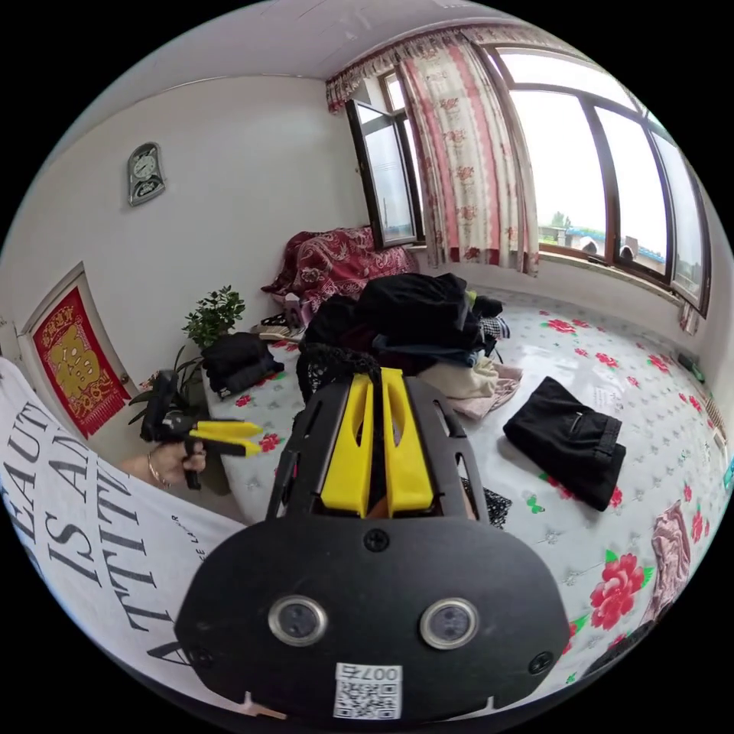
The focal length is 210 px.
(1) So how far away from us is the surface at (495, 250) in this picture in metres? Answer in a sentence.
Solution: That's 1.39 m.
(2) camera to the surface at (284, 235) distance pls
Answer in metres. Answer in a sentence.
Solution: I'd estimate 1.61 m.
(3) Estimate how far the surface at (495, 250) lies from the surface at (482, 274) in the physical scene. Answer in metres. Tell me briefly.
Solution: About 0.25 m.
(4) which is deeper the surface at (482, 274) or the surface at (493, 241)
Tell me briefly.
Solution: Probably the surface at (482, 274).
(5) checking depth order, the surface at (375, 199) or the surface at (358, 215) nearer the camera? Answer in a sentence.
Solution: Pretty sure it's the surface at (375, 199).
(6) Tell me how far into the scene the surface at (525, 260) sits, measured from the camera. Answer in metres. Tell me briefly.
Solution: Somewhere near 1.25 m.
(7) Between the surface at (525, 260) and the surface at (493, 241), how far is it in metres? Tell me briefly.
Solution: Straight line: 0.30 m.
